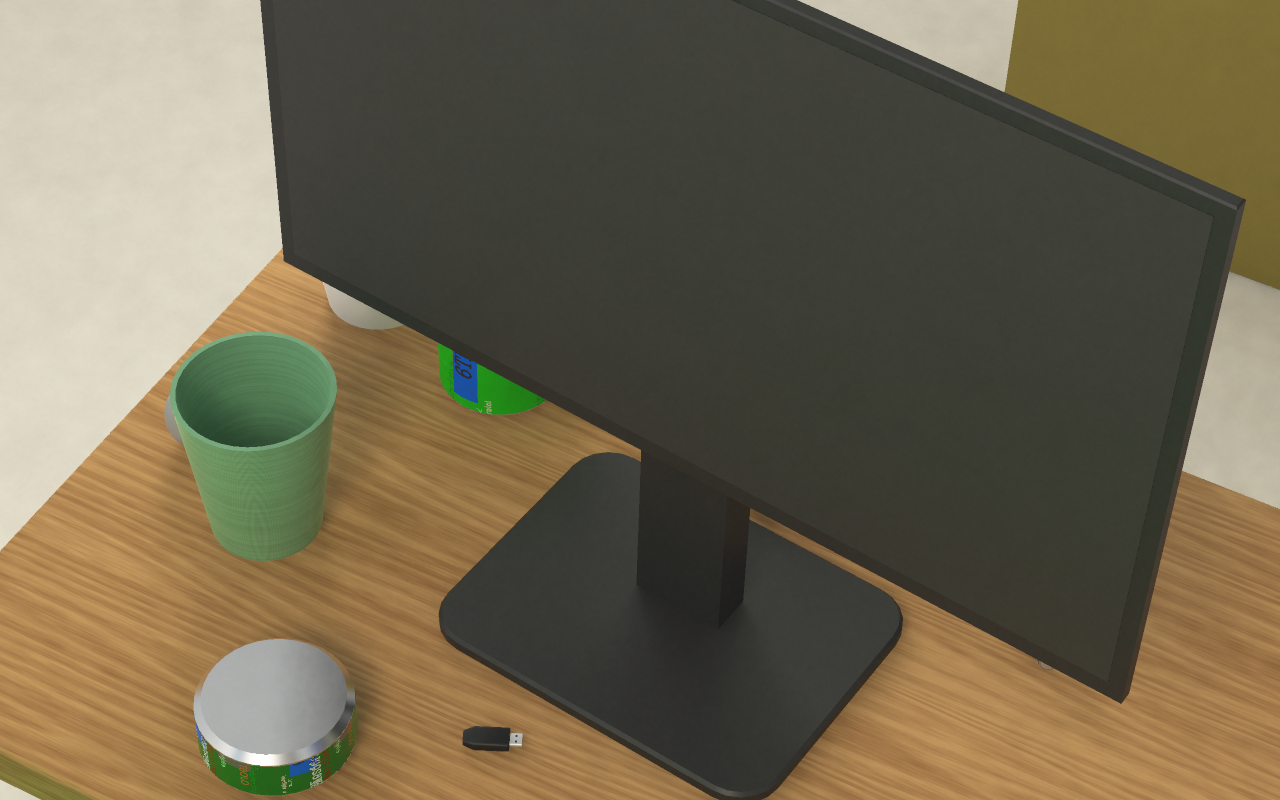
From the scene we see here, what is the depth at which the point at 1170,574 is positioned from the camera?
5.367 ft

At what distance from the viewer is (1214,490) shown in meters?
1.68

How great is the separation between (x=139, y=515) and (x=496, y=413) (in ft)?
0.71

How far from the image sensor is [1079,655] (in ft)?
4.59

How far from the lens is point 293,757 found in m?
1.49

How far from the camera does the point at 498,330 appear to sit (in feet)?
4.99

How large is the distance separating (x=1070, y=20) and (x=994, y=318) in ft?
5.68

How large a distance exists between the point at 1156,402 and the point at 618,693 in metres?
0.41

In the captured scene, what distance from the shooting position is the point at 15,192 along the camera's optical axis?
312.0 cm

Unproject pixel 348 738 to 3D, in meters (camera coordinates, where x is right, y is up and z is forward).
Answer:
(-0.154, -0.178, 1.518)

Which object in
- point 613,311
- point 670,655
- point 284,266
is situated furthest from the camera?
point 284,266

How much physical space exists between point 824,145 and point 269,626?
48.4cm

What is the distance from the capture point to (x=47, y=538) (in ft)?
5.36

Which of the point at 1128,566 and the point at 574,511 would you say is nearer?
the point at 1128,566

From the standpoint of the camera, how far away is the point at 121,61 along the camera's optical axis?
10.749 feet

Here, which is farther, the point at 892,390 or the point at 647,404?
the point at 647,404

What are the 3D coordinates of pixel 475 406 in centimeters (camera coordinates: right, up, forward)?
(-9.7, -0.4, 170.2)
